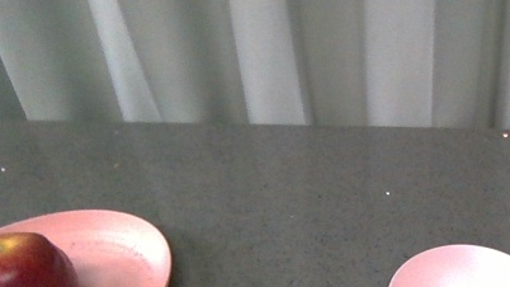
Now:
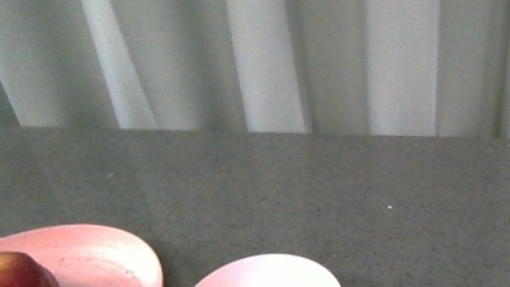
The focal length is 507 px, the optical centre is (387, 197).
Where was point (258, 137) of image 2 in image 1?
[259, 129]
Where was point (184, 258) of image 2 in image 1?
[190, 242]
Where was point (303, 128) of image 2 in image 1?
[304, 120]
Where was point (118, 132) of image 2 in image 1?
[123, 125]
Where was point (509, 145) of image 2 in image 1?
[503, 135]
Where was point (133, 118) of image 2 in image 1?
[138, 111]
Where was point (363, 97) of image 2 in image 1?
[361, 90]
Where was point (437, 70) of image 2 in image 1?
[433, 63]
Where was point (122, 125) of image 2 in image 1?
[127, 118]
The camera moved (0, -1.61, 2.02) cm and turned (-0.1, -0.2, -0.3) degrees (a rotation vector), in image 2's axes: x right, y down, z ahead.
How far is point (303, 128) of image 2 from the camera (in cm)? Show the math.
In image 1: (304, 120)
Lens distortion: small
With the camera's turn undone = (304, 120) rotated by (0.1, 0.2, 0.3) degrees = (306, 119)
Disparity in y = 119 - 128 = -9 px, too small to triangulate
Depth by eye ~ 72.8 cm
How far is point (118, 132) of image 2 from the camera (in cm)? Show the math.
In image 1: (123, 125)
Lens distortion: small
With the camera's turn undone = (123, 125) rotated by (0.1, 0.2, 0.3) degrees = (126, 123)
Disparity in y = 123 - 132 = -9 px, too small to triangulate
Depth by eye ~ 73.8 cm
